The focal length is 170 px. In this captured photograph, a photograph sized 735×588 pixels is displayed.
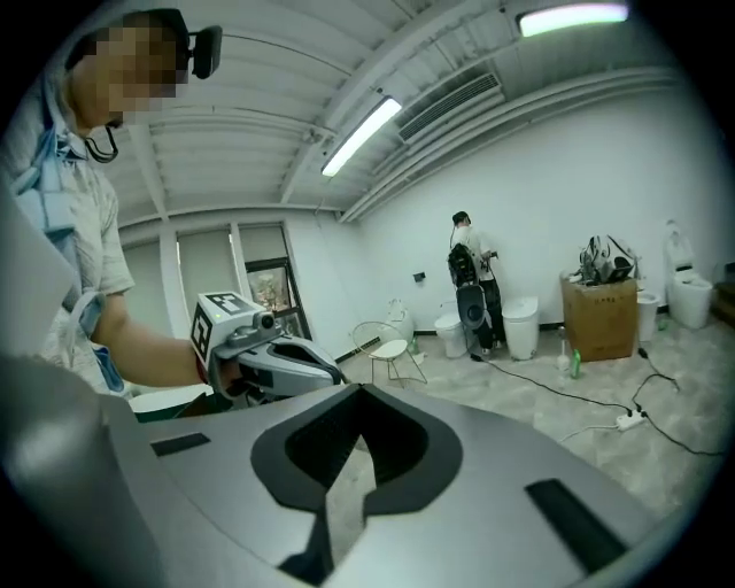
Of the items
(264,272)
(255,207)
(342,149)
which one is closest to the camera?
(342,149)

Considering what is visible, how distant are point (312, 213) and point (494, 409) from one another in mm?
3660

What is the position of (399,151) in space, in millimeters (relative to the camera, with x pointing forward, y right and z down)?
(1955, 509, -2056)

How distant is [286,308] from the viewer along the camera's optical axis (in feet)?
8.978

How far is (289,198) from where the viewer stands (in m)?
2.446

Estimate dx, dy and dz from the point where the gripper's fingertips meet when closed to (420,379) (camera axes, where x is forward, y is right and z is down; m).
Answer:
(1.606, 0.636, 0.825)

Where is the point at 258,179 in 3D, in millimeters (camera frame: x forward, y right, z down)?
(1895, -1426, -1635)

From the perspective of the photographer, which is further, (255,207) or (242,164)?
(255,207)

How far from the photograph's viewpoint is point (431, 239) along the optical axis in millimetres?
2473

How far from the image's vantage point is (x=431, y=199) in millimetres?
2295

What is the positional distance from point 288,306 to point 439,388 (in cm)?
247.2

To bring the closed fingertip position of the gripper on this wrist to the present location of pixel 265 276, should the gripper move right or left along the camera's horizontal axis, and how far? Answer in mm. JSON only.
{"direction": "left", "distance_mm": 1565}

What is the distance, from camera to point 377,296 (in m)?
3.581

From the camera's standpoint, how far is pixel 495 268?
6.271ft

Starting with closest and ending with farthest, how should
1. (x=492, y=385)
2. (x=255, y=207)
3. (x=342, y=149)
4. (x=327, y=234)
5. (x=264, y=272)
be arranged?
(x=492, y=385) → (x=342, y=149) → (x=255, y=207) → (x=264, y=272) → (x=327, y=234)

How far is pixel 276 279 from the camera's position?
2.686 meters

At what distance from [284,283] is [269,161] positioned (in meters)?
1.827

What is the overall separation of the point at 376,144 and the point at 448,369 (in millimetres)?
2938

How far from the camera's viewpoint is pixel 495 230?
1.792 meters

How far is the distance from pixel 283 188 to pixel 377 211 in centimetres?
170.5

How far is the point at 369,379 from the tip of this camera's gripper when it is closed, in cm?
216.4

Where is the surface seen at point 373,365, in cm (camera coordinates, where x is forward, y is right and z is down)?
(237.5, 16.1, 96.8)

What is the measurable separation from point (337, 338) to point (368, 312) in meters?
0.810

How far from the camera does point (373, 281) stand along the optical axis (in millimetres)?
3562

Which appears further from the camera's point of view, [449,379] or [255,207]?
[255,207]

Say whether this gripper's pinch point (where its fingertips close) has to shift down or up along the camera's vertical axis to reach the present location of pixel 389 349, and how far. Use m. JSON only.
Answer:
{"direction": "down", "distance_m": 0.431}

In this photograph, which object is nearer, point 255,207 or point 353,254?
point 255,207
